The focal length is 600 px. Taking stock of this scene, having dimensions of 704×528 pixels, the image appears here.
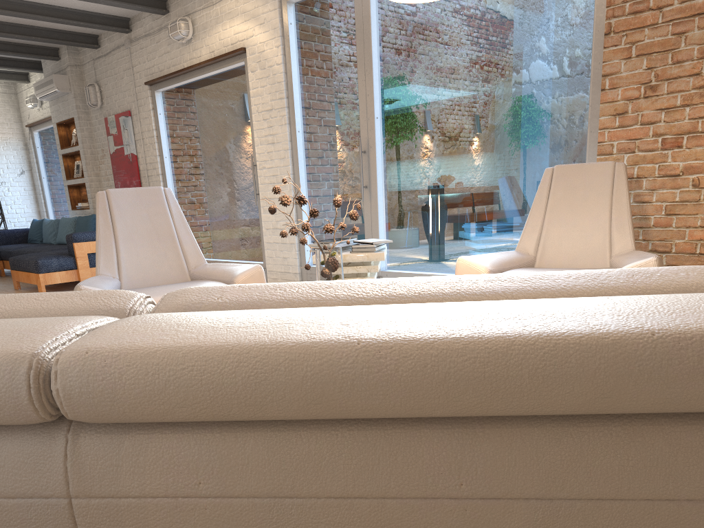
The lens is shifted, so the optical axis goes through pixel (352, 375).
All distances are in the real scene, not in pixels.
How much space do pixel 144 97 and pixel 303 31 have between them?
2891 mm

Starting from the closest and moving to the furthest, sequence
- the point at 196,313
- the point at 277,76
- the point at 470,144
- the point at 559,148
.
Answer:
1. the point at 196,313
2. the point at 559,148
3. the point at 470,144
4. the point at 277,76

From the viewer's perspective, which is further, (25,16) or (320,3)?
(25,16)

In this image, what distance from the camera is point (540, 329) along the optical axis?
2.03 ft

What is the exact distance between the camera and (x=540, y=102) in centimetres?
402

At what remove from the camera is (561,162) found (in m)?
4.01

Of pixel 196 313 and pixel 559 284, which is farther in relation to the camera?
pixel 559 284

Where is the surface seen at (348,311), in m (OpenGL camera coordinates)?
(0.00, 0.08, -0.72)

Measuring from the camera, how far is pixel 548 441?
2.11ft

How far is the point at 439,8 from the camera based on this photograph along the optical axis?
437cm

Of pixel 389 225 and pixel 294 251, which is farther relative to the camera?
pixel 294 251

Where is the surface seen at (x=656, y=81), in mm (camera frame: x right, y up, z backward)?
(1740, 1679, -3420)

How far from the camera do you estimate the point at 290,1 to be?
210 inches

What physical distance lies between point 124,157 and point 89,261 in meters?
1.91

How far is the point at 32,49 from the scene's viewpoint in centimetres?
807

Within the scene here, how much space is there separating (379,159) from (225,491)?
4.82m

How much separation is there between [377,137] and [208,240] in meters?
2.99

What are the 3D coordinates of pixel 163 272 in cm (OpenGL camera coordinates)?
(-117, 64, -373)

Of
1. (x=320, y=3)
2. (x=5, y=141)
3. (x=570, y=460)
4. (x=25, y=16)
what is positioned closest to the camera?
(x=570, y=460)

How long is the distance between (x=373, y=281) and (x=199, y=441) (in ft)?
1.19

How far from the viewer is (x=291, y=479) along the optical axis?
675 mm

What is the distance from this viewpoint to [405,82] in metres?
4.73

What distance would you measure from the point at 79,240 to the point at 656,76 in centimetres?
591
